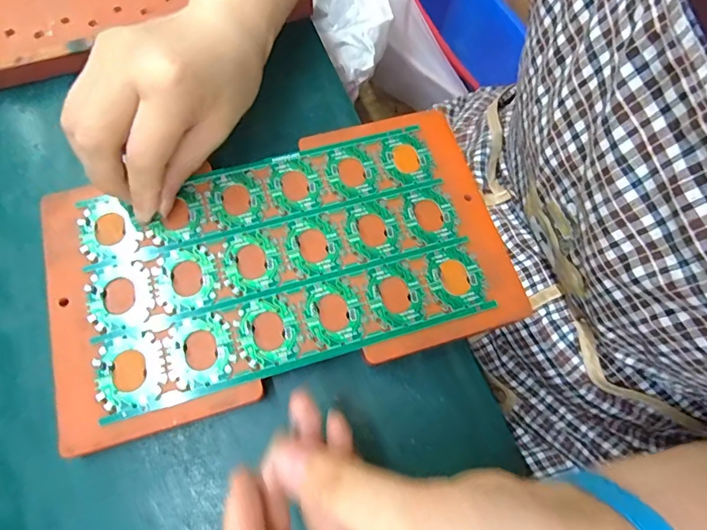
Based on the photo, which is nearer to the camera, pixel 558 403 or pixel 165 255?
pixel 165 255

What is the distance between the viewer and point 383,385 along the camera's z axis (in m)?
0.236

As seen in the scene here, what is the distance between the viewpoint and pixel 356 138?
10.58 inches

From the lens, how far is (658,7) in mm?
160

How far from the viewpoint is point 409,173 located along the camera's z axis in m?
0.262

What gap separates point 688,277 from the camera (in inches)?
6.80

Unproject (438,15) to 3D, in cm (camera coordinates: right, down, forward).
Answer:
(20.9, -61.9, 109.0)

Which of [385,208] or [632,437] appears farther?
[632,437]

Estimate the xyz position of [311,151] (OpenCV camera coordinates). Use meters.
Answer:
(-0.025, -0.068, 0.264)

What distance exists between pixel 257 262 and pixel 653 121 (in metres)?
0.189

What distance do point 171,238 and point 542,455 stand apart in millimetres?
290

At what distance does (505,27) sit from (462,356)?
1.162m

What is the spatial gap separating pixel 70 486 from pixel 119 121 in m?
0.171

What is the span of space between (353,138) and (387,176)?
33mm

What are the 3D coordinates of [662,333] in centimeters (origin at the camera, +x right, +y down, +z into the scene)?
(13.8, 3.1, 19.8)

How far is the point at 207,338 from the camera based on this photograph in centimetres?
22.2

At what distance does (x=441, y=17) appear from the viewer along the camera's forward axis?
109.7cm

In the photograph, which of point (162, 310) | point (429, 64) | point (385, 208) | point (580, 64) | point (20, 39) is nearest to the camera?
point (580, 64)

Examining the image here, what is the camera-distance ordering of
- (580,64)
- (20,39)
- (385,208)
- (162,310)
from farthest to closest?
(20,39) → (385,208) → (162,310) → (580,64)

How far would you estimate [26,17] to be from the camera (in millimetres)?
287

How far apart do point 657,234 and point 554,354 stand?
126 mm

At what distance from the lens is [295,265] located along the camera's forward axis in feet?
0.783

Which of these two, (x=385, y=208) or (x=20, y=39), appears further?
(x=20, y=39)
